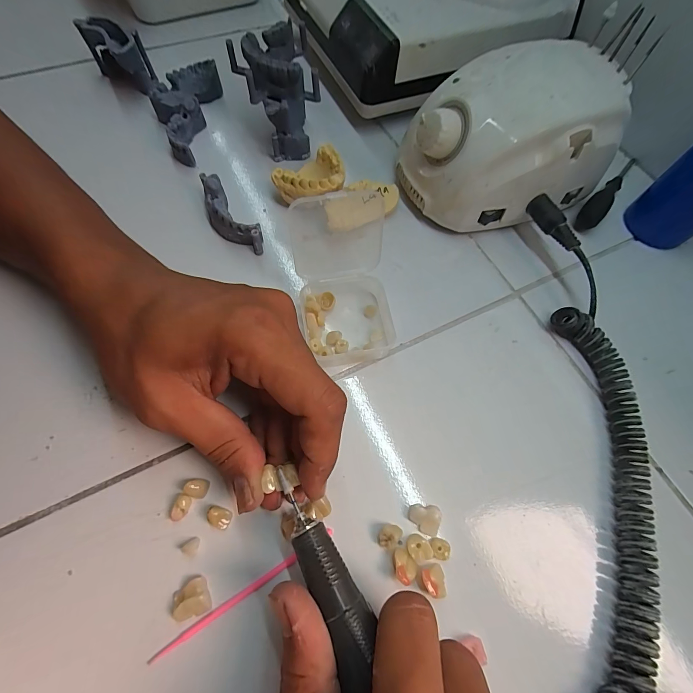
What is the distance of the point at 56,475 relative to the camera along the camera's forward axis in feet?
0.60

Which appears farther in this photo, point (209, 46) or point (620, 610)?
point (209, 46)

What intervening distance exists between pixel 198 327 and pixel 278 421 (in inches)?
2.58

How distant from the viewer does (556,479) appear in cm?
20.7

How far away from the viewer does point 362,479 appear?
0.625 feet

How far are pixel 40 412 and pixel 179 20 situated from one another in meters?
0.42

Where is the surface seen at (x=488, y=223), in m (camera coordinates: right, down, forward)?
(0.106, -0.092, 0.251)

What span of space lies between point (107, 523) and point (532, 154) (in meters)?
0.33

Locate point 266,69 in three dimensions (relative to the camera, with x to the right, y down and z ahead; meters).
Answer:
(-0.057, -0.198, 0.240)

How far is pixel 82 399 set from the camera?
0.658 ft

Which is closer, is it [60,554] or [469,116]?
[60,554]

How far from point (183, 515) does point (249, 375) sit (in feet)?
0.31

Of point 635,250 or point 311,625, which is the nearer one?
point 311,625

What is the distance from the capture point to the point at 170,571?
0.17m

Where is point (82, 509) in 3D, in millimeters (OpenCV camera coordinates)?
(-140, 87, 178)

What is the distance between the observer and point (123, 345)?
149 mm

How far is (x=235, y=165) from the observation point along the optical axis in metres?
0.29

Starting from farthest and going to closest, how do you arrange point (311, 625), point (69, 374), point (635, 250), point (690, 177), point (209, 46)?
1. point (209, 46)
2. point (635, 250)
3. point (690, 177)
4. point (69, 374)
5. point (311, 625)

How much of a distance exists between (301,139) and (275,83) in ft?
0.13

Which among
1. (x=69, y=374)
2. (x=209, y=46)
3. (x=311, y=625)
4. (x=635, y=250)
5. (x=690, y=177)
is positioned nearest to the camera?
(x=311, y=625)

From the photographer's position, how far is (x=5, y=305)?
0.726 ft

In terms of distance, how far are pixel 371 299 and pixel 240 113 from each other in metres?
0.23

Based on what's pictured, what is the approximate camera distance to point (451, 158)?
0.762ft
